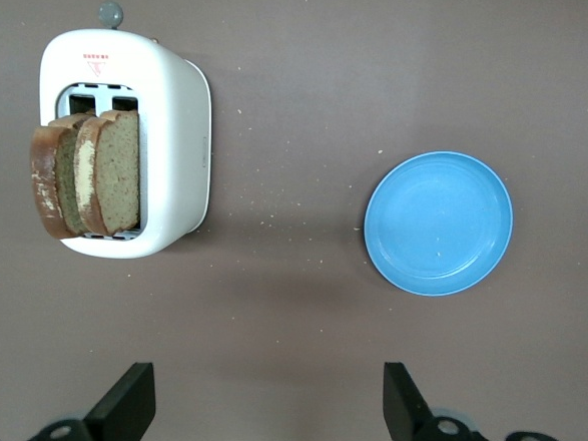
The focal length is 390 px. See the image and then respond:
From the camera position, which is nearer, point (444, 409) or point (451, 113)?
point (451, 113)

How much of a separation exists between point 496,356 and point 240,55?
567 millimetres

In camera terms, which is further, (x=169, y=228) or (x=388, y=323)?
(x=388, y=323)

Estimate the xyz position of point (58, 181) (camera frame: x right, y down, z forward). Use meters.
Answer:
(-0.192, -0.031, 0.315)

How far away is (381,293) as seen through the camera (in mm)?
565

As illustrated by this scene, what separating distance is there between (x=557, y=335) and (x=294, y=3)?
0.60 meters

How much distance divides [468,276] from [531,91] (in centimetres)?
25.8

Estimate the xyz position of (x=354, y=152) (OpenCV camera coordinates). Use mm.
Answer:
(82, -92, 527)

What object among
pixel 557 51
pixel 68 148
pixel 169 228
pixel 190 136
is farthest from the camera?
pixel 557 51

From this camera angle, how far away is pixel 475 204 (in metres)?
0.53

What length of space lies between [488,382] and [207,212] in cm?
49.4

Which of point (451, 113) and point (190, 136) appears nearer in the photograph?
point (190, 136)

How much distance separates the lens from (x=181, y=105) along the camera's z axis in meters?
0.40

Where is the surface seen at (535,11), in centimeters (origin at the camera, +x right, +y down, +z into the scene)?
(30.4, -26.3, 48.6)

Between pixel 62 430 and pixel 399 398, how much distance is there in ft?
0.33

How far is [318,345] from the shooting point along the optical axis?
0.58 metres

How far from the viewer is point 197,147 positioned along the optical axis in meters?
0.46

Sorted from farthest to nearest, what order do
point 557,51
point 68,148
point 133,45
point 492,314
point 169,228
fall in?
point 492,314 → point 557,51 → point 169,228 → point 133,45 → point 68,148

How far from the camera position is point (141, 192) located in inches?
15.18

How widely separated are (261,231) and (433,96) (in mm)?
293

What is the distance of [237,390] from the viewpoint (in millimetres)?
602

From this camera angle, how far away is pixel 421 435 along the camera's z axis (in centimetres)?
10.2

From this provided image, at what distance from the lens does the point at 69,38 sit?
35.7cm
